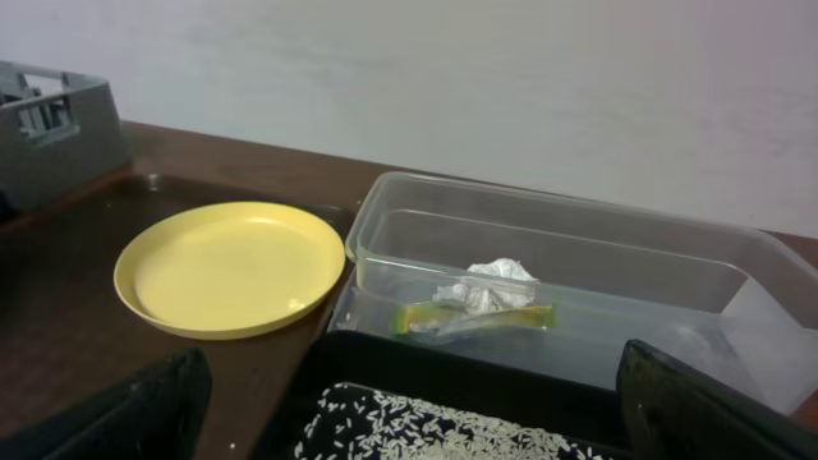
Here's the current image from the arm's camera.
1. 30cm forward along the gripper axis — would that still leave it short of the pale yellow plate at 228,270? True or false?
false
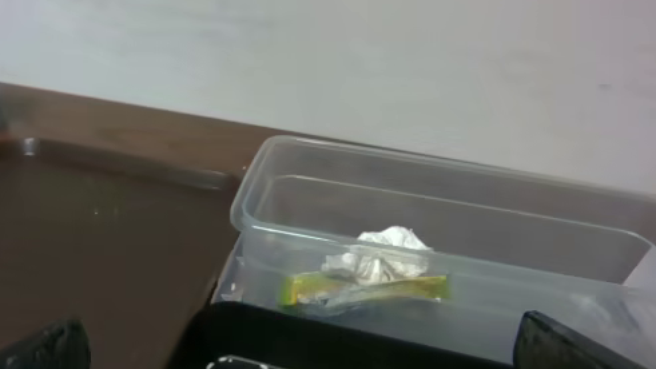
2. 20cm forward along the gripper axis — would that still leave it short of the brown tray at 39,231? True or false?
true
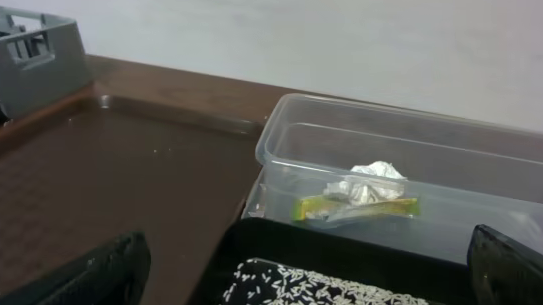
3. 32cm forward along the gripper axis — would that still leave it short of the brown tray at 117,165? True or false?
false
